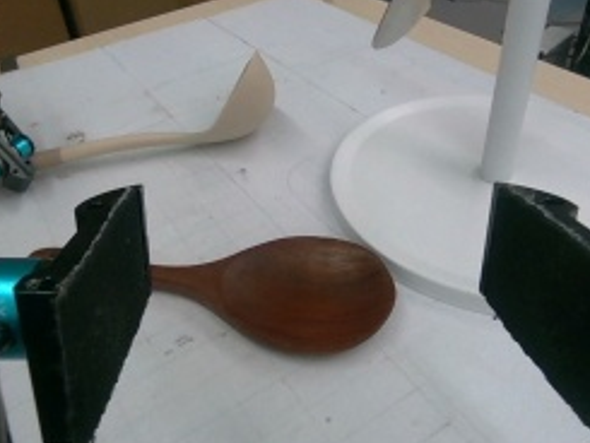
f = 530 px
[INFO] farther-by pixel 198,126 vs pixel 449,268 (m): 0.143
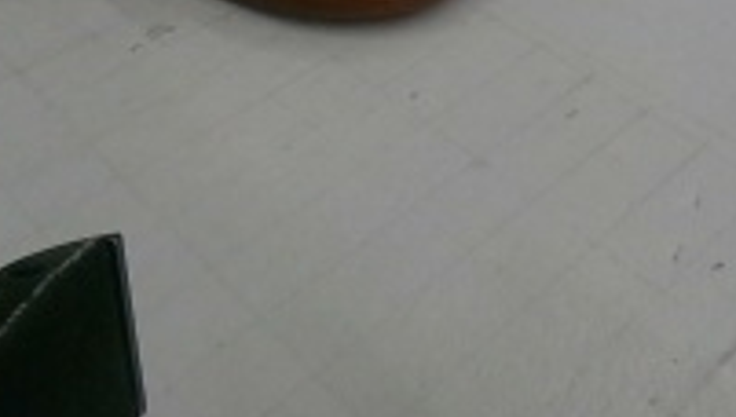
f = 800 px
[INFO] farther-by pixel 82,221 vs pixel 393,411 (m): 0.037
